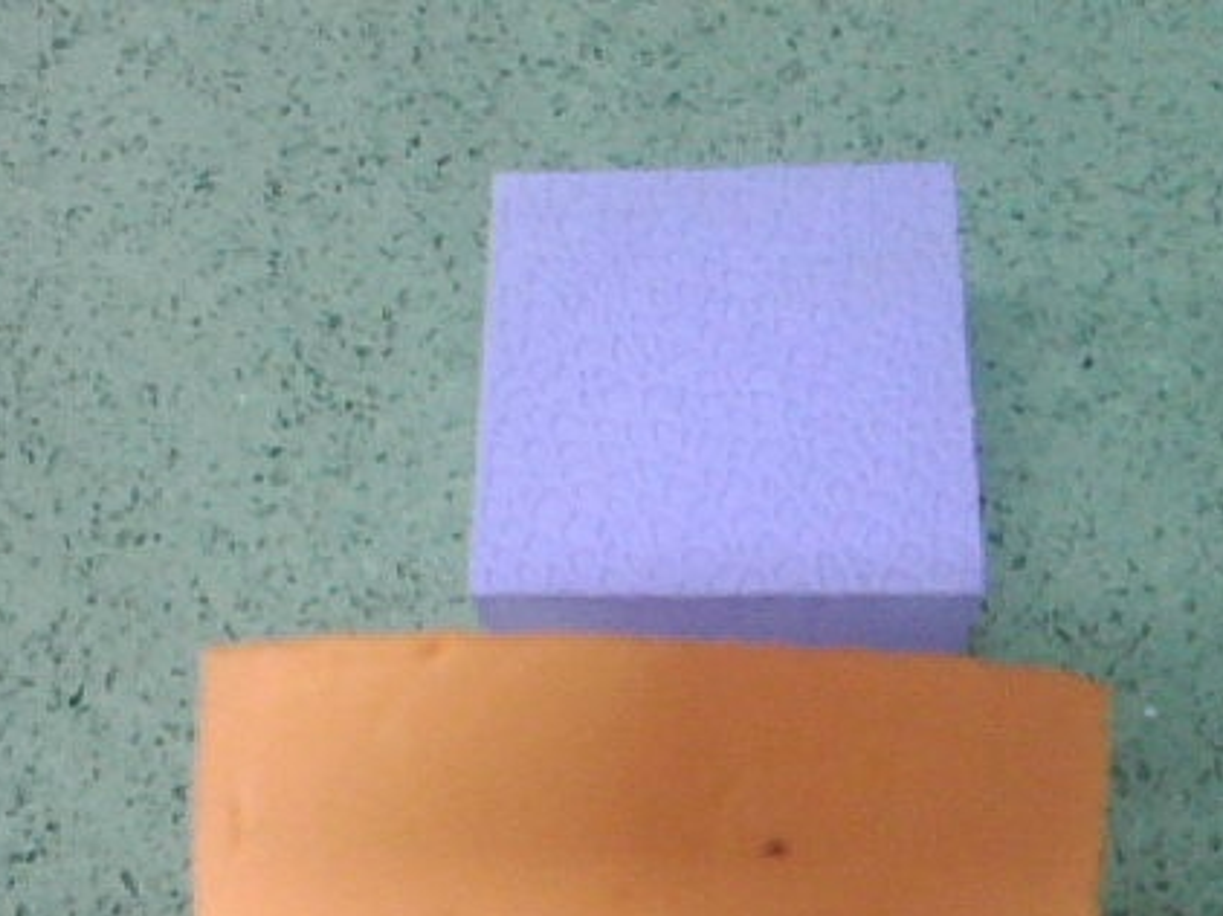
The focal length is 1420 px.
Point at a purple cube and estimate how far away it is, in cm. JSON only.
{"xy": [728, 433], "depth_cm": 17.2}
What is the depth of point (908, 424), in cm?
17.0
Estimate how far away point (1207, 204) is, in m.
0.250
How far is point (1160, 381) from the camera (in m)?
0.238
